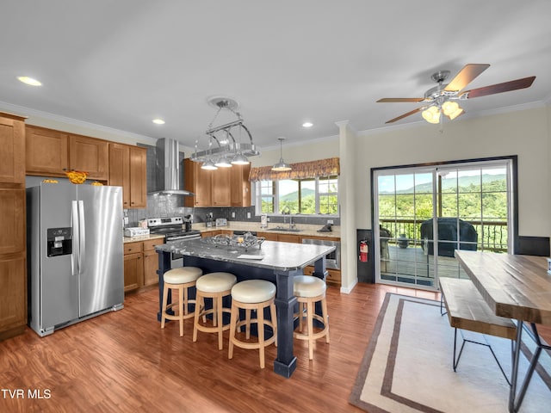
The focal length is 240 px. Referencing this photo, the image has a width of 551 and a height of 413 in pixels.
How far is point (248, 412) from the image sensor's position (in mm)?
1651

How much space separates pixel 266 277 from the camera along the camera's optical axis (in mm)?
2580

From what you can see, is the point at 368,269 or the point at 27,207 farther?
the point at 368,269

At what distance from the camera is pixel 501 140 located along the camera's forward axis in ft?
11.1

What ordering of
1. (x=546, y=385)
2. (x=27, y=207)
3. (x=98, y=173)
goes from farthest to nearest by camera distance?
(x=98, y=173), (x=27, y=207), (x=546, y=385)

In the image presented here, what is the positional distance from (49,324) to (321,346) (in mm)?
2992

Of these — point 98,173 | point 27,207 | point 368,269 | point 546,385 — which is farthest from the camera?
point 368,269

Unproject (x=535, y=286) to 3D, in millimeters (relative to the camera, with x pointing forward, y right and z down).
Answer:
(1716, 1854, 569)

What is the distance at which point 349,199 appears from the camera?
393 centimetres

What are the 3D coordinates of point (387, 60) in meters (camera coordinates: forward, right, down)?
(2.14, 1.00, -1.30)

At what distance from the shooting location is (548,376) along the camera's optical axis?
1.94 metres

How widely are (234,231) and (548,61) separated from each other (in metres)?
5.09

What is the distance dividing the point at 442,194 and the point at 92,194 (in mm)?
5035

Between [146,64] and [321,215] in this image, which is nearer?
[146,64]

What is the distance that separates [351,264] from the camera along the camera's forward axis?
4.11 m

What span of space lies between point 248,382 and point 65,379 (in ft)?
4.97

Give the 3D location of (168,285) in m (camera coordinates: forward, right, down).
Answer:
(2.61, -1.17, 0.86)

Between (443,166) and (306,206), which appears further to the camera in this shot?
(306,206)

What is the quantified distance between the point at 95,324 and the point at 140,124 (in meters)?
2.86

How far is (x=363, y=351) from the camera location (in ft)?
7.63

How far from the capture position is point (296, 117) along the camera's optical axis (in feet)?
11.6

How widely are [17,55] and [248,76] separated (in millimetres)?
1944

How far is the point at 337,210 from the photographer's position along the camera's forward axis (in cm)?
469
